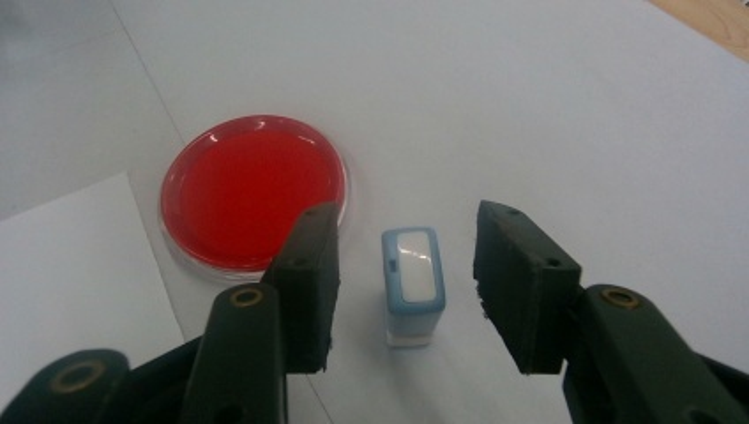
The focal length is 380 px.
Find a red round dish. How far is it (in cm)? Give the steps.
Pixel: (258, 170)
Endpoints: (177, 243), (320, 136)
Span in the image = √((320 − 177)² + (243 − 136)²) = 179 px
True span ≈ 7.3 cm
Distance = focal length × true span / span in the image = 380 × 7.3 / 179 = 15.5 cm
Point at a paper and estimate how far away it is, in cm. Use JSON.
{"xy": [83, 301], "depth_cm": 14.9}
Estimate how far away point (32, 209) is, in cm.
16.8
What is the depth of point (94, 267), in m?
0.156
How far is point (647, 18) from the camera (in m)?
0.239
